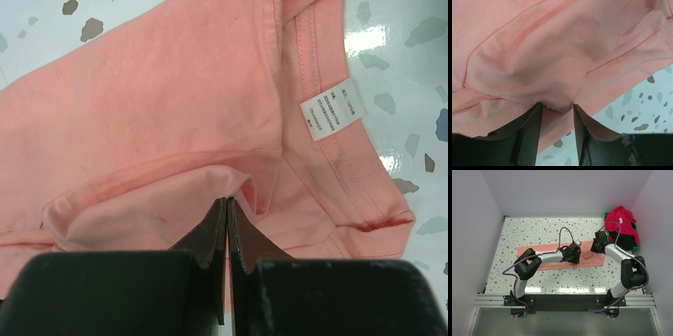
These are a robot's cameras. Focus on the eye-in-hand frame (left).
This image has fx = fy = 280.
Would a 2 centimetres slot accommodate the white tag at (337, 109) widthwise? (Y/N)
N
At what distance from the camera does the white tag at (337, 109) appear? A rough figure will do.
7 inches
